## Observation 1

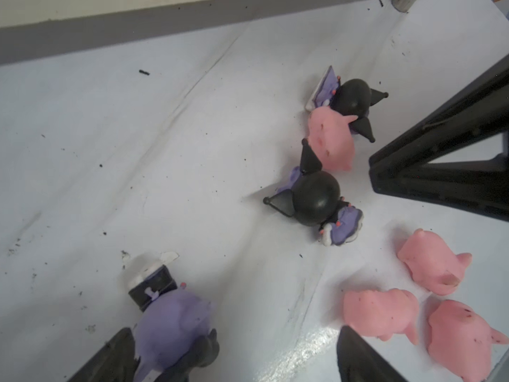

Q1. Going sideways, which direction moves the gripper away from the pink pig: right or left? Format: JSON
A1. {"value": "left"}

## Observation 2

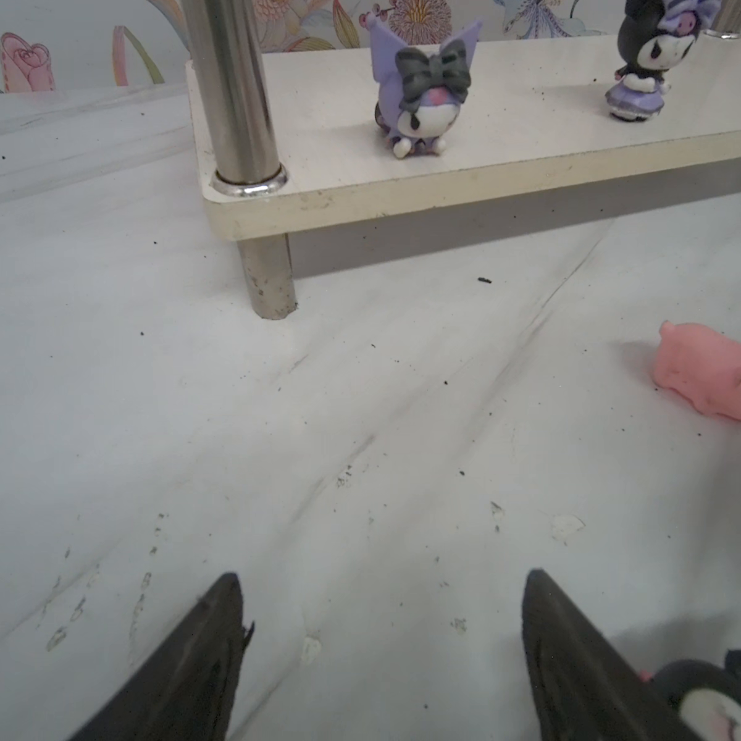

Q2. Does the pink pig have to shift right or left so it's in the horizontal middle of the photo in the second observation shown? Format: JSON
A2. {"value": "left"}

